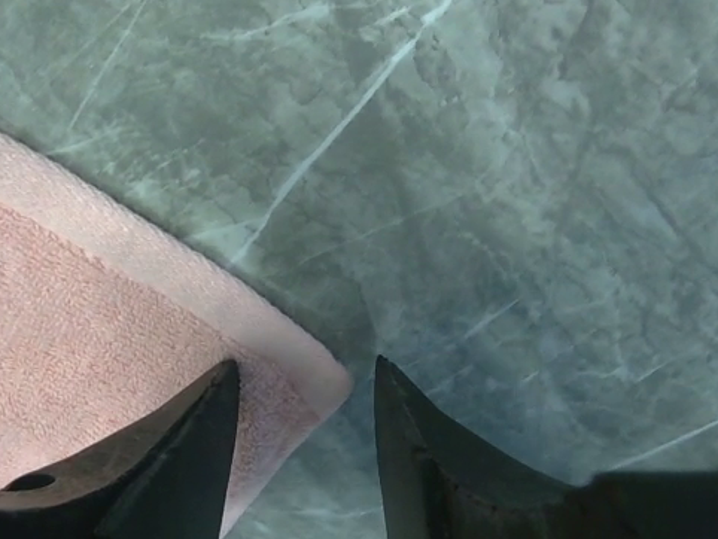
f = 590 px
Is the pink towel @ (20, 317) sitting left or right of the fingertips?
left

